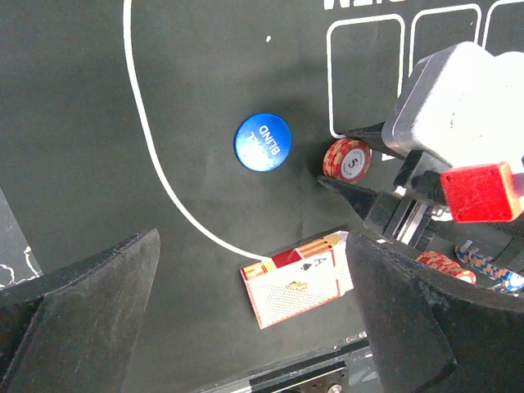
Please report the distance between the lens and the blue chip at (263,138). Measure in inches.

From where the picture was taken, the blue chip at (263,138) is about 10.4 inches away.

How far should the jaws open to grab the blue chip at (263,138) in inches?

From the image, the width of the blue chip at (263,138) is estimated at 1.9 inches.

